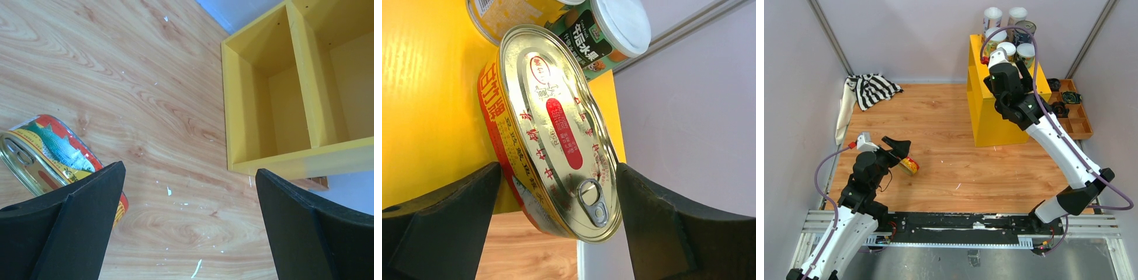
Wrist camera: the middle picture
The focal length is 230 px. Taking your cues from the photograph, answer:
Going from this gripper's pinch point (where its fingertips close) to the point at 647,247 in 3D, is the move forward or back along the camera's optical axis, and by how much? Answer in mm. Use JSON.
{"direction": "back", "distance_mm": 57}

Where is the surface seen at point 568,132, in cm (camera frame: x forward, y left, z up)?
(15.0, -0.1, 0.4)

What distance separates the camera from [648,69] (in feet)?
2.00

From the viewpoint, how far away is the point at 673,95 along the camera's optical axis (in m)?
0.54

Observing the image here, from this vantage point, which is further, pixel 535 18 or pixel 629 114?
pixel 629 114

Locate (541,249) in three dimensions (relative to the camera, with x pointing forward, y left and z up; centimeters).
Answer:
(53.6, 6.2, -26.4)

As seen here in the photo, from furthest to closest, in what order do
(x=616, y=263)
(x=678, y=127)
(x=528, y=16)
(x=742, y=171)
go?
(x=616, y=263) > (x=678, y=127) > (x=742, y=171) > (x=528, y=16)

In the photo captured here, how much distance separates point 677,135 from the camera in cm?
52.1

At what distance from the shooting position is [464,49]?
0.16 m

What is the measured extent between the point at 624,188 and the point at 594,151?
41mm

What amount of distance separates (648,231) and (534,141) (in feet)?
0.24

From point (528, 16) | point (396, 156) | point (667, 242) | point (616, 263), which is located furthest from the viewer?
point (616, 263)

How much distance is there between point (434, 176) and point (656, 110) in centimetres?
54.3

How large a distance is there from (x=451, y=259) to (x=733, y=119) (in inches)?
20.45

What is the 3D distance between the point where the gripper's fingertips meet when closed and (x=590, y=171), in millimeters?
23

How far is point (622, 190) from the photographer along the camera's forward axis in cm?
13.2

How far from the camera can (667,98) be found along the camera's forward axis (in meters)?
0.56

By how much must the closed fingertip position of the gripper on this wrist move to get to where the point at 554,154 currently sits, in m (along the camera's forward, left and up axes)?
(-0.011, 0.001, 0.010)

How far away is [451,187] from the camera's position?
0.10 m

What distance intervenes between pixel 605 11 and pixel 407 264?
0.17 m

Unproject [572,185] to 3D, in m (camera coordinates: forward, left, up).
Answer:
(0.141, -0.003, -0.029)

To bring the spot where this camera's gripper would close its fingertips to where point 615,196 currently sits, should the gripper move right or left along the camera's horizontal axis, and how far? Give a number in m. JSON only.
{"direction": "right", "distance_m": 0.040}

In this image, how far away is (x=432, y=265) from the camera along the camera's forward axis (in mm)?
76

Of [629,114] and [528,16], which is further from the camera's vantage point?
[629,114]

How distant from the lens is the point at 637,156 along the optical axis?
595 millimetres

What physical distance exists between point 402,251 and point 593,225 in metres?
0.10

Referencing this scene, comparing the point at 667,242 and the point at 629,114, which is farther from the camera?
the point at 629,114
